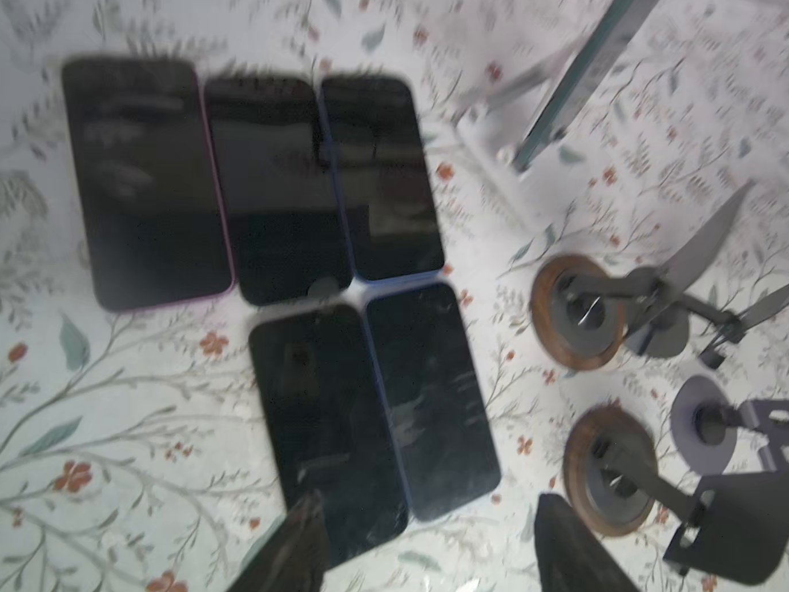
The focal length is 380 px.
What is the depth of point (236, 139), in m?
0.25
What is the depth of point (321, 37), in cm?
28.9
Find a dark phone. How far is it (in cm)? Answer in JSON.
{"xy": [286, 233], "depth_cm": 25.3}
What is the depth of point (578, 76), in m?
0.21
